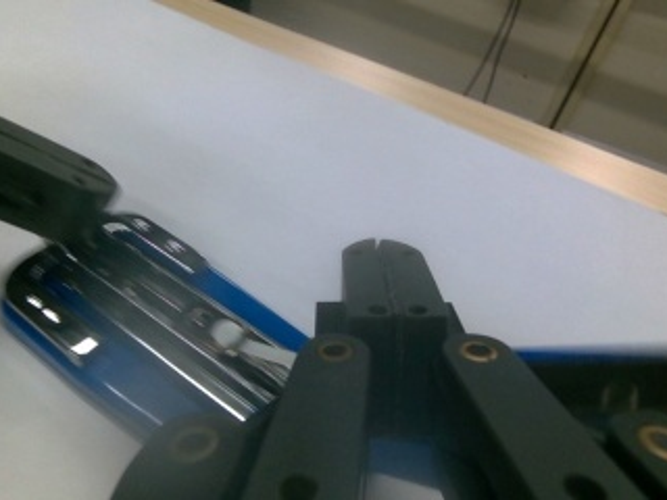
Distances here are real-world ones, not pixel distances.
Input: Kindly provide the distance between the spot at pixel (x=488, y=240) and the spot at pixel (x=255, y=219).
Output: 0.110 m
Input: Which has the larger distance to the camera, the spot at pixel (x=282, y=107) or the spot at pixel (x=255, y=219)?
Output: the spot at pixel (x=282, y=107)
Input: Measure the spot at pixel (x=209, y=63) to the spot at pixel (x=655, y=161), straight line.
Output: 1.345 m
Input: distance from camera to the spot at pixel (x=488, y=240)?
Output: 0.216 m
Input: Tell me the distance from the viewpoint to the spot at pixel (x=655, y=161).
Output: 1.233 m
